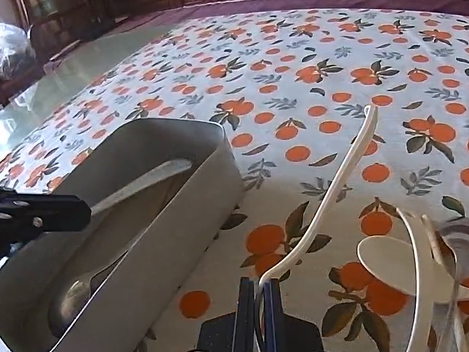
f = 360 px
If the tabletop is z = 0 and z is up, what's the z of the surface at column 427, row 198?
Its height is 0 centimeters.
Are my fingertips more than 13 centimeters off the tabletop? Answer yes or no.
no
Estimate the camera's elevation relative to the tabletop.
It's 18 centimeters up.
